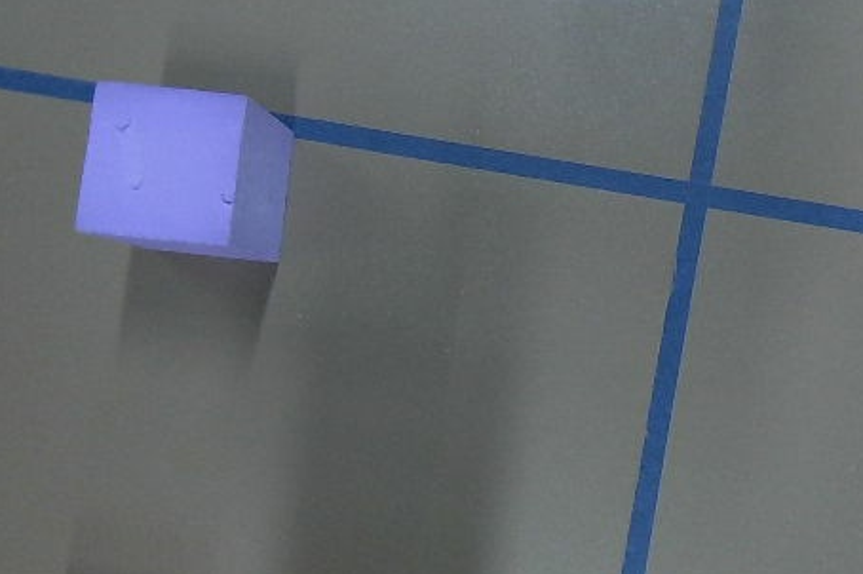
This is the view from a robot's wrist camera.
- estimated width of the purple block: 8.0 centimeters
